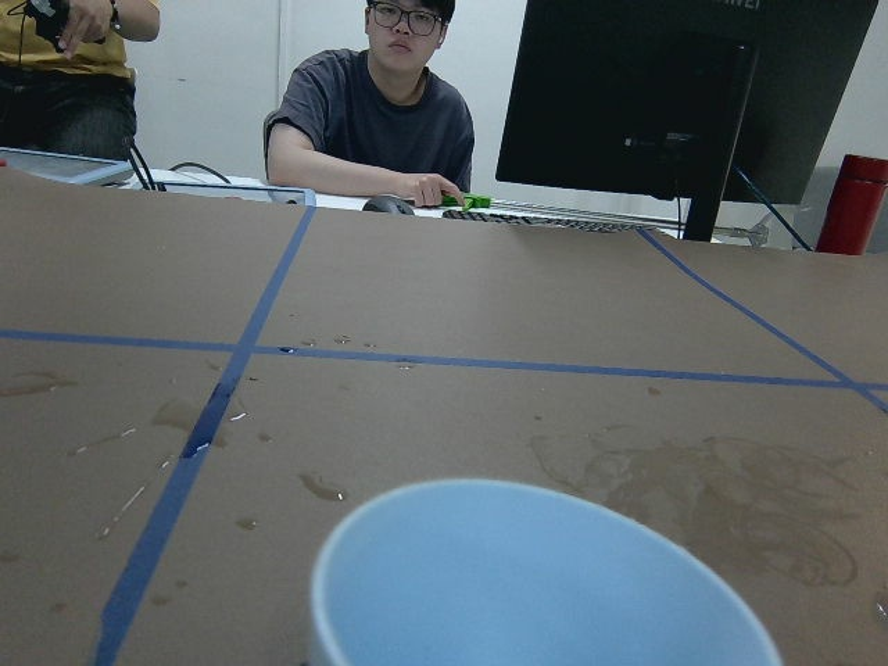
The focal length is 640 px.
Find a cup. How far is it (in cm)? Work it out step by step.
Pixel: (461, 572)
Endpoints: (312, 573), (712, 573)
Span in the image = 712 - 312 = 400 px
Real span ≈ 10.3 cm
Distance = focal length · real span / span in the image = 640 · 10.3 / 400 = 16.5 cm
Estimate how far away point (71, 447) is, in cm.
27.5
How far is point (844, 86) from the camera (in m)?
0.940
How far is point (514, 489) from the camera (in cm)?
18.3
